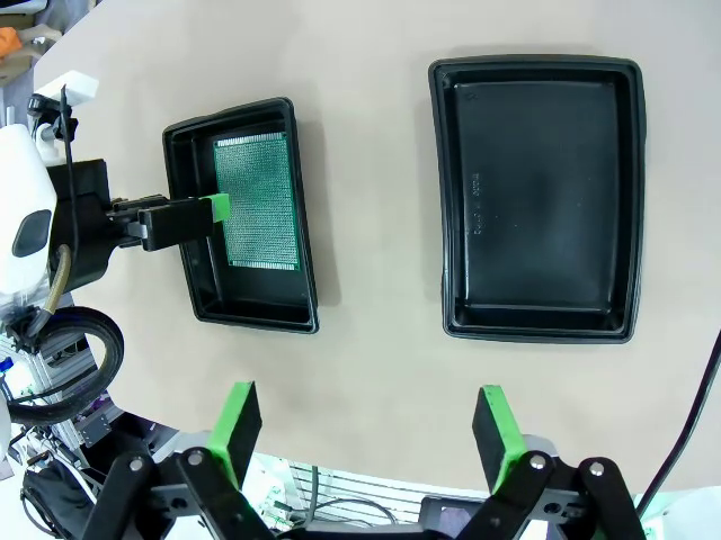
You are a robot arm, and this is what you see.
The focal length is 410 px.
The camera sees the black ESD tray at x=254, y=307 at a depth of 0.372 metres.
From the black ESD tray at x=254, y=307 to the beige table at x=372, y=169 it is 0.172 metres.
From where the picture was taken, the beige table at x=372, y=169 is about 0.296 metres away.
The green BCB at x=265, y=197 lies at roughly 0.336 metres from the camera.
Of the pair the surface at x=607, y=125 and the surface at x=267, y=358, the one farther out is the surface at x=267, y=358.
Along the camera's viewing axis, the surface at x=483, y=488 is 0.362 metres out.
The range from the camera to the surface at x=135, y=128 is 0.369 metres.
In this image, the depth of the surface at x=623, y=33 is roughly 0.193 metres.
